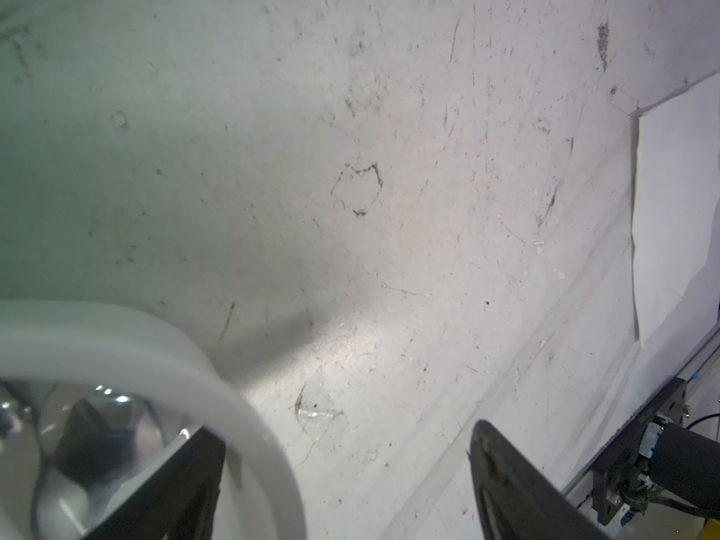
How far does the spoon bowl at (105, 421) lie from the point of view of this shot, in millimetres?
About 95 millimetres from the camera.
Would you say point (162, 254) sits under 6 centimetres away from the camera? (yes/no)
no
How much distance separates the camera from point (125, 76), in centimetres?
That's 8.7 centimetres.
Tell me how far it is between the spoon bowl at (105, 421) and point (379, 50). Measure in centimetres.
Approximately 16.1 centimetres.
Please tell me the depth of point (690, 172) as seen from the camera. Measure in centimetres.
Around 32.1 centimetres.
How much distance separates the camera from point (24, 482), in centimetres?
That's 8.6 centimetres.
